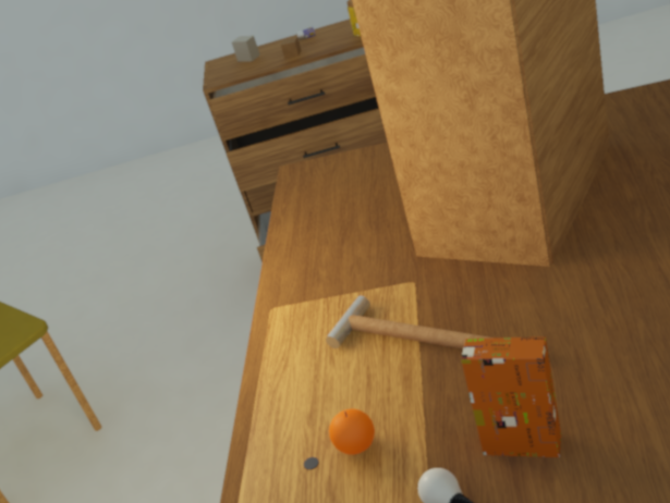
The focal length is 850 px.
Operator: Looking at this photo, would you say the hammer seen at (391, 329) is nearer to the camera than the bulb seen at (445, 493)? True or false?
Robot: false
Operator: What is the Euclidean distance between the bulb seen at (445, 493) and the hammer seen at (391, 329) in meters? Digits only.
Robot: 0.4
Operator: Can you tell if the box seen at (512, 395) is closer to the camera than the point at (165, 499)? True or false?
Robot: true
